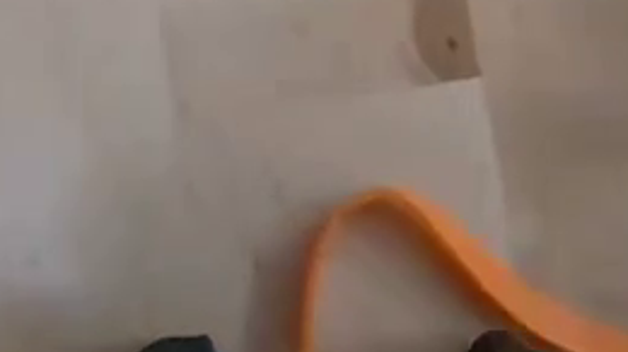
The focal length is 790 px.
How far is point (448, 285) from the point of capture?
0.107 metres

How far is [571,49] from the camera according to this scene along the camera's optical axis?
11.3 centimetres

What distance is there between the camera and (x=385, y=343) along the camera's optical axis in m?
0.105

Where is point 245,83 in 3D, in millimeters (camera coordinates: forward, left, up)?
(103, 9, 12)

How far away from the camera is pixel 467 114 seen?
0.109 meters

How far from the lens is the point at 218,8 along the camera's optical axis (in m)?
0.103

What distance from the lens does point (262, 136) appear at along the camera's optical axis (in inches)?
4.08

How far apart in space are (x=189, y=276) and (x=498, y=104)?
0.048 metres

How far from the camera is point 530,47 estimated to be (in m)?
0.111

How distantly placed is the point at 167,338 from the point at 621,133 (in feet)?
0.226

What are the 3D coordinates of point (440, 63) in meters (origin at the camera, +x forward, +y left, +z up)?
(0.109, -0.017, 0.015)

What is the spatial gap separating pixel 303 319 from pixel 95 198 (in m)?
0.031

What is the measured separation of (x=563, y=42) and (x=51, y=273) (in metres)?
0.076

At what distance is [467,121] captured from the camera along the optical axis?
10.9 cm
